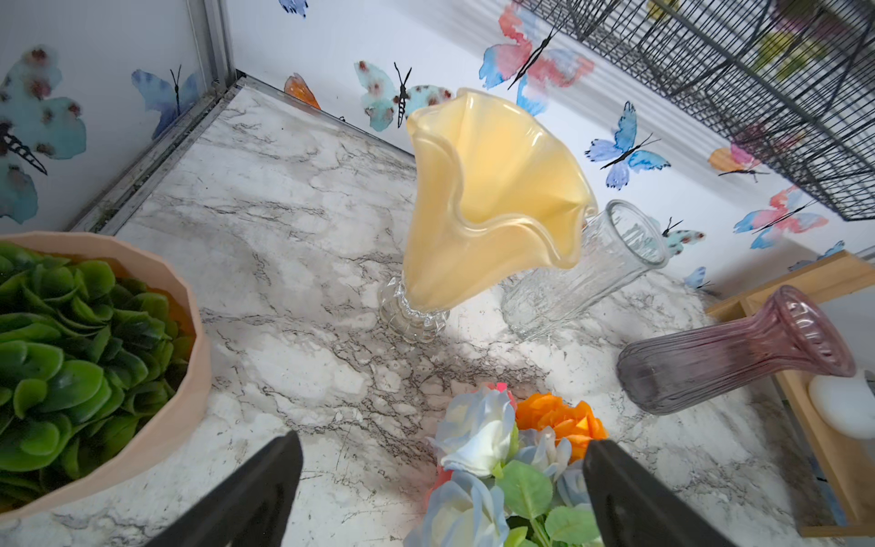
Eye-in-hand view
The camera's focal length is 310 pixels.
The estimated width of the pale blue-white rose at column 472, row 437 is 52 mm.
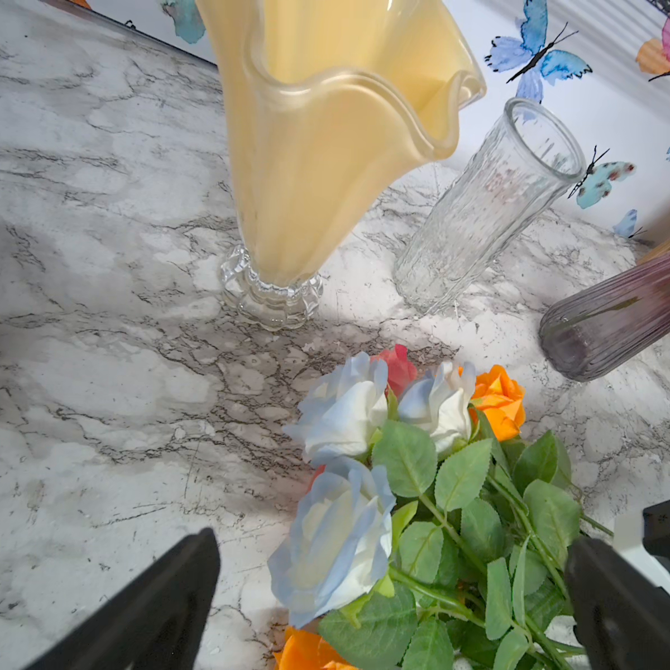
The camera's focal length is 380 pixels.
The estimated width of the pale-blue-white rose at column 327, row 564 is 50 mm.
